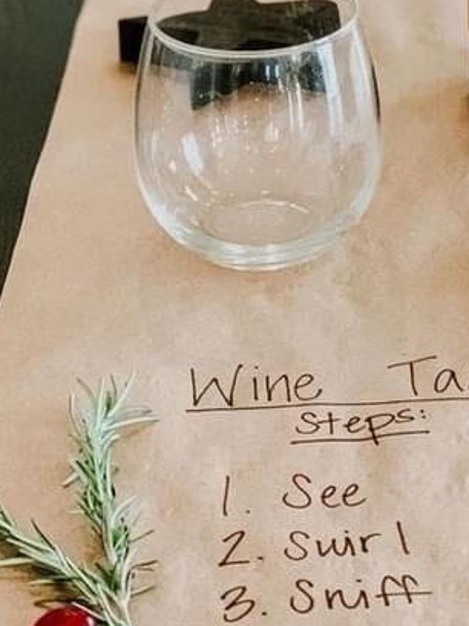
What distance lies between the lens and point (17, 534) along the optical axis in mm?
618

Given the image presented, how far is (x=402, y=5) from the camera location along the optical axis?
3.30 feet

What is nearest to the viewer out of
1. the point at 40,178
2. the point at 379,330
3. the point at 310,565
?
the point at 310,565

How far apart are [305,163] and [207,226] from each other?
0.19ft

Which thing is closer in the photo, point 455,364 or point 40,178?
point 455,364

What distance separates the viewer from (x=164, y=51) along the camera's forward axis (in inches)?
28.3

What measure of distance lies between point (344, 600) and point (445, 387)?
13 cm

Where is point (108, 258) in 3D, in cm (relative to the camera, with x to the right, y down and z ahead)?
(-6, -3, 79)

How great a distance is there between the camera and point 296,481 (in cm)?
64

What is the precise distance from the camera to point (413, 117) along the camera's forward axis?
0.89m

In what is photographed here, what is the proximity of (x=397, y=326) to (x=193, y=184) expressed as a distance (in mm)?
125

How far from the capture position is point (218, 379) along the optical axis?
27.5 inches

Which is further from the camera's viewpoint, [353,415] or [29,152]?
[29,152]

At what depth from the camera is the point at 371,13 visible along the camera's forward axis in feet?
3.29

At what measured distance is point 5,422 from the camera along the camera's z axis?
2.26 feet

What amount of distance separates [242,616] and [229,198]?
25 cm

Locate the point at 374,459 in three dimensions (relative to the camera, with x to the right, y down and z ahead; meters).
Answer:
(0.06, 0.06, 0.65)

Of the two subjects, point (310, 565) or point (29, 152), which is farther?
point (29, 152)

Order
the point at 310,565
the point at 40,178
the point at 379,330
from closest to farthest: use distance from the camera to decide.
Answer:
the point at 310,565
the point at 379,330
the point at 40,178

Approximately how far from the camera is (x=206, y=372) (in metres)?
0.70

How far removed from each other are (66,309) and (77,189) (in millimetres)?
114

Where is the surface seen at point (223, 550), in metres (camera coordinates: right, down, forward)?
(0.00, 0.09, 0.61)

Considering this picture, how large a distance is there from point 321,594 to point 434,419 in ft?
0.35
